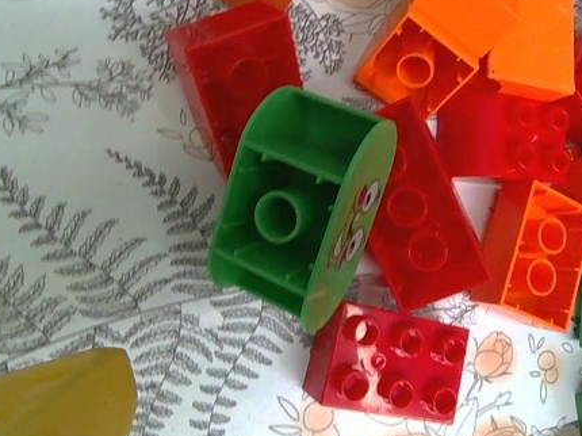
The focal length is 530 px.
Question: Is the gap between the gripper fingertips and the green face brick at (313, 164) larger than 3.5 inches, measured in a straight line?
Answer: no

Question: Direction in the image for moving the red lego at (378, 360) to the green face brick at (313, 164)? Answer up or down.
Answer: up

Question: Does a 1.5 inches forward stroke of the gripper carry the fingertips past the red lego at (378, 360)?
Answer: no

